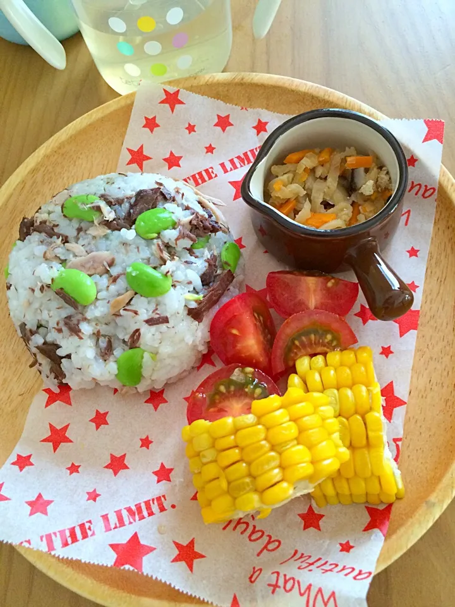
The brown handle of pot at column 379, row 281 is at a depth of 267 millimeters.
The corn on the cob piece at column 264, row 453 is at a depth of 253 millimeters.
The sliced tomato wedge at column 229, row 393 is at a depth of 275 millimeters.
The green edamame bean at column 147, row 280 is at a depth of 280 millimeters.
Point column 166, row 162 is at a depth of 321 millimeters.
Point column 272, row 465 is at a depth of 251 millimeters.
